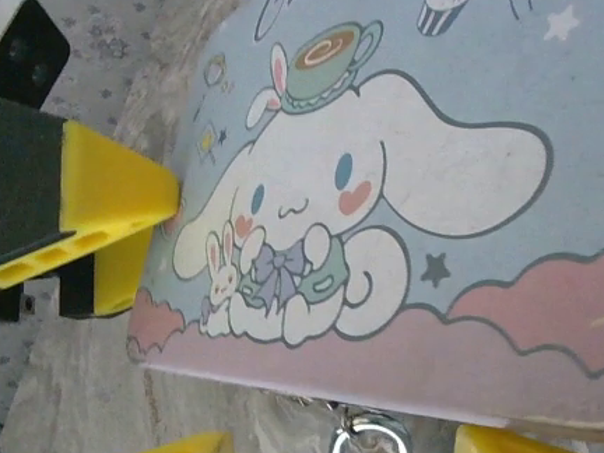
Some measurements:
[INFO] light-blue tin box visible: Y
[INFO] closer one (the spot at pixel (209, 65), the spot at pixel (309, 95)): The spot at pixel (309, 95)
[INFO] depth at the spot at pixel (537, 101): 3.1 inches
